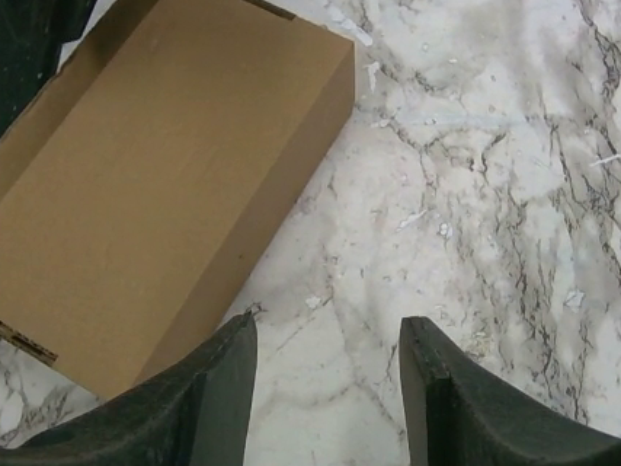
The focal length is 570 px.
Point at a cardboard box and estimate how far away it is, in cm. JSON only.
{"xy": [106, 235], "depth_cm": 22.7}
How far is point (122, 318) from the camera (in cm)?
21.7
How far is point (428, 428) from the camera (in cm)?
10.0
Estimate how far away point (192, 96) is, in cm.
24.6
